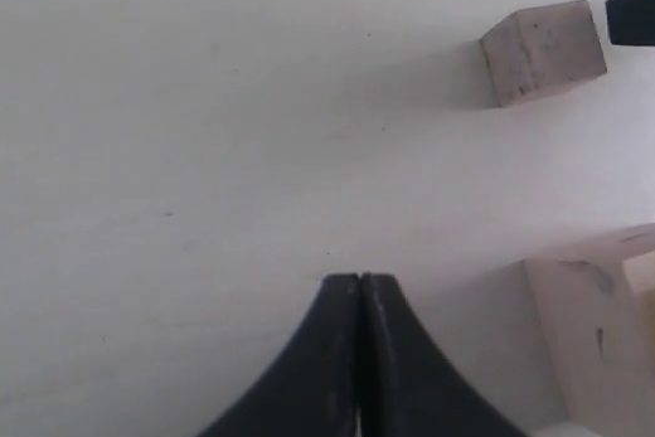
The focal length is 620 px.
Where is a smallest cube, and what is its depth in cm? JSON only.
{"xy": [542, 51], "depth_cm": 29.3}
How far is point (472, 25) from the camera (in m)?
0.333
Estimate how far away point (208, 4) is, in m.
0.302
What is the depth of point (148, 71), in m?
0.290
